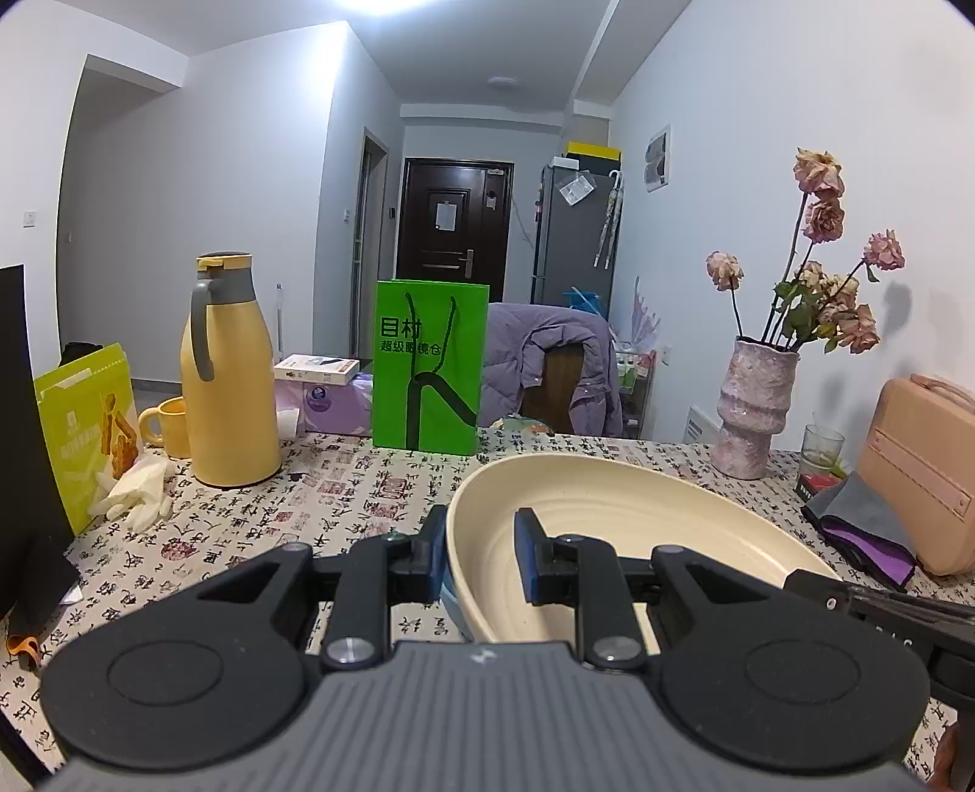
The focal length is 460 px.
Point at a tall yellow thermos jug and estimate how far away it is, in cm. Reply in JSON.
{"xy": [225, 356], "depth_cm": 51.5}
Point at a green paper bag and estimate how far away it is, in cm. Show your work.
Position in the image: (431, 325)
Edge pixels: (420, 450), (433, 281)
Size in the image = √((433 − 420)² + (450 − 281)²) = 169 px
True size ≈ 27.6 cm
Distance = focal length × true size / size in the image = 460 × 27.6 / 169 = 75.1 cm
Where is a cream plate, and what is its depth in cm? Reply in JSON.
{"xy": [631, 507], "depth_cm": 22.3}
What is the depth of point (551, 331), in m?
1.402
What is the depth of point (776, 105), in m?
1.011
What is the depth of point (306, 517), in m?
0.530
